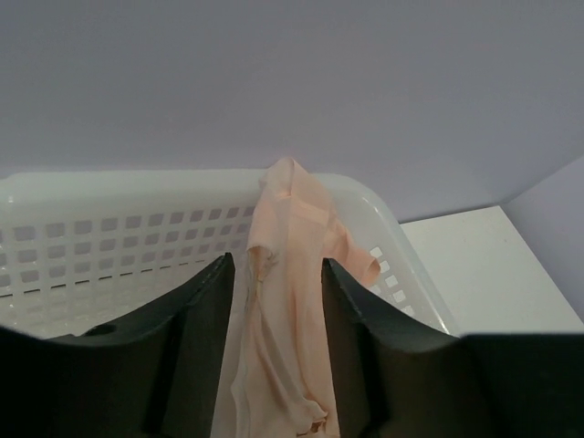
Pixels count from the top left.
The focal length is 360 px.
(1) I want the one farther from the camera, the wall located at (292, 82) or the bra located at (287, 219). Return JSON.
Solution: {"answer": "bra"}
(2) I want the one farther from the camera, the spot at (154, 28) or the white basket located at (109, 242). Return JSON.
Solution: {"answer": "white basket located at (109, 242)"}
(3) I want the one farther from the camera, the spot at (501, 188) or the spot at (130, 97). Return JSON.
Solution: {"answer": "spot at (501, 188)"}
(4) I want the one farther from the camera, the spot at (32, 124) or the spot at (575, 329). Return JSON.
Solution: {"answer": "spot at (575, 329)"}
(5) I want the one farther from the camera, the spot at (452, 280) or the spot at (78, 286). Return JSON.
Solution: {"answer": "spot at (452, 280)"}
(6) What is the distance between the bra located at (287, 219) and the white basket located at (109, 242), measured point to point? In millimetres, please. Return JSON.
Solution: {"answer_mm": 85}
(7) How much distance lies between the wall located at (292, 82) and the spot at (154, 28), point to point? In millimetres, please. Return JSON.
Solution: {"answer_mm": 60}
